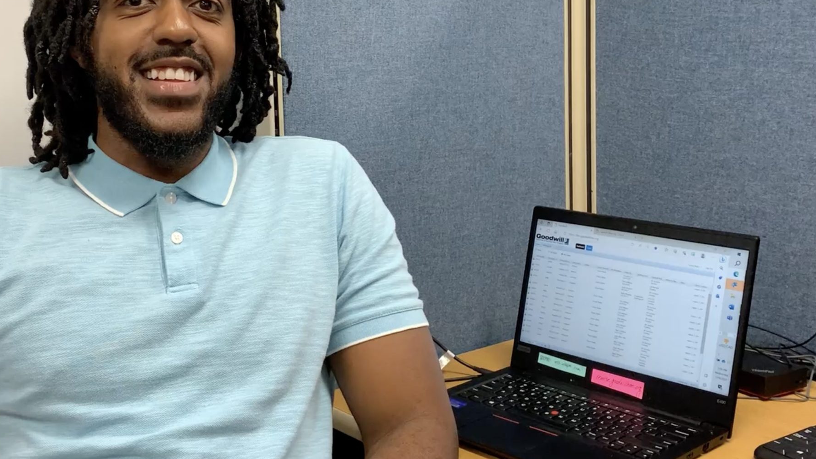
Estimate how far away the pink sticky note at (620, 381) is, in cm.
120.6
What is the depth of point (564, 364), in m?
1.28
